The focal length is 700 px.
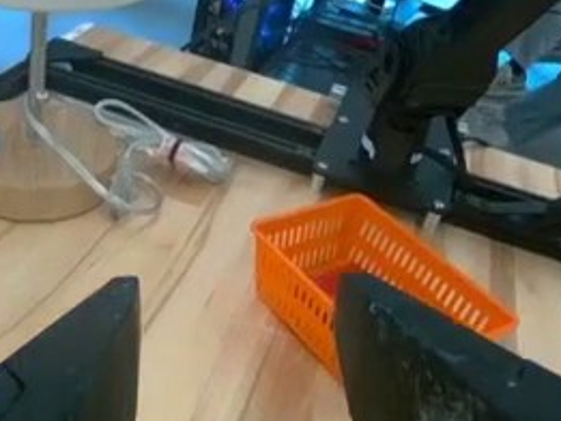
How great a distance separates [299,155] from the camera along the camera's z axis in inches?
26.20

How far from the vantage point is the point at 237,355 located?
462mm

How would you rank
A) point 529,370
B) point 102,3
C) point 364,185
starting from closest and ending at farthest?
1. point 529,370
2. point 102,3
3. point 364,185

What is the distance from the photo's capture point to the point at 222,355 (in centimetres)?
45.9

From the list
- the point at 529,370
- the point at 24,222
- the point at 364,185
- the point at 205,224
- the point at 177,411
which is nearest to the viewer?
the point at 529,370

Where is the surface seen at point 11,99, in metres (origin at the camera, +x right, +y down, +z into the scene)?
(-0.257, -0.106, 0.637)

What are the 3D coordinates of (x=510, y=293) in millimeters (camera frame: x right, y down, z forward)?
(183, 66, 595)

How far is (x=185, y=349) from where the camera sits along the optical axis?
45.6 centimetres

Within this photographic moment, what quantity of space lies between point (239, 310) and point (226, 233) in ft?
0.287

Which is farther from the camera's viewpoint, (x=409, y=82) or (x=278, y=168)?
(x=278, y=168)

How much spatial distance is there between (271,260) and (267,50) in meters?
2.127

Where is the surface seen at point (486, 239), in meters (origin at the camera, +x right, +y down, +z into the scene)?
(0.181, 0.025, 0.654)

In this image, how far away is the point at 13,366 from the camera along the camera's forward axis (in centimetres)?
7.1

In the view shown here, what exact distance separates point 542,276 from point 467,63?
197 mm

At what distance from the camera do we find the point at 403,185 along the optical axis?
64.5 centimetres

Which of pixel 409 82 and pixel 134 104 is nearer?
pixel 409 82

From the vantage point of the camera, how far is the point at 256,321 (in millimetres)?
494

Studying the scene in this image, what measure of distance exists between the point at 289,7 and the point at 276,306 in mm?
2335

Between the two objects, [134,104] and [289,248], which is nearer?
[289,248]

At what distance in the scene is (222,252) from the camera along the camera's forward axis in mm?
548

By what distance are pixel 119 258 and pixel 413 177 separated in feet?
0.942

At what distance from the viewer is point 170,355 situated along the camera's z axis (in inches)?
17.60

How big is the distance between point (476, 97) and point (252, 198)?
0.202 metres
